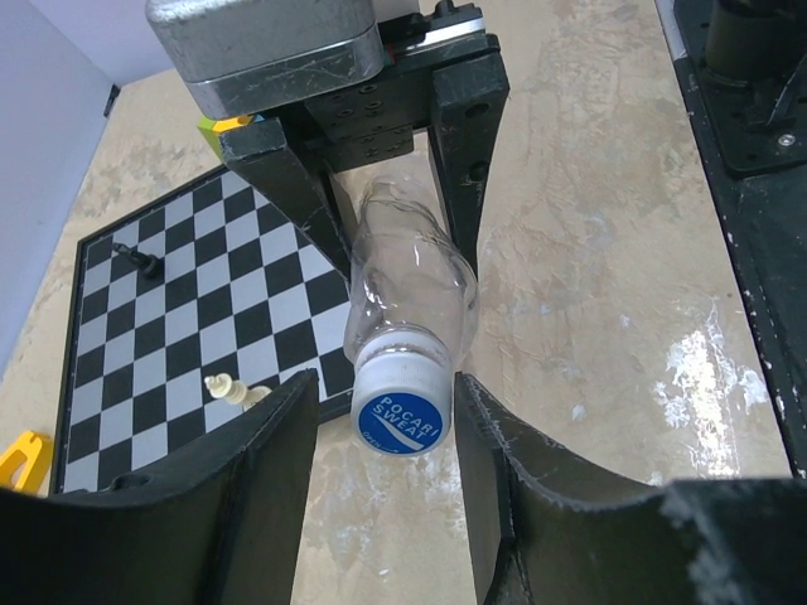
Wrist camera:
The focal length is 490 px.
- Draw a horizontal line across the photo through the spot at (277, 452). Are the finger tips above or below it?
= above
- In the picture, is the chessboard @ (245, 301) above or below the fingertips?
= above
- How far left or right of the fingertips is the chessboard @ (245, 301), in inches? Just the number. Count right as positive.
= -5.3
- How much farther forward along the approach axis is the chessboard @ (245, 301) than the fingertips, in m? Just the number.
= 0.207
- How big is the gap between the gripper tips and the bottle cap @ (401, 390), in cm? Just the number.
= 1.3
